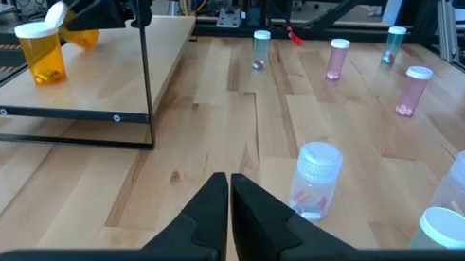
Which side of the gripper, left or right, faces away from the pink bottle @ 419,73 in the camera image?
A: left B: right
A

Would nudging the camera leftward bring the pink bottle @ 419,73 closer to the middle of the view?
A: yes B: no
B

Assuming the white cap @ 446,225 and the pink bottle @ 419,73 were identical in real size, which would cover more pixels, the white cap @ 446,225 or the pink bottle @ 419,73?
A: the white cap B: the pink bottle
A

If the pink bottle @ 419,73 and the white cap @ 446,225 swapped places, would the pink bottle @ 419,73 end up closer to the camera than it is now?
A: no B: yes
B

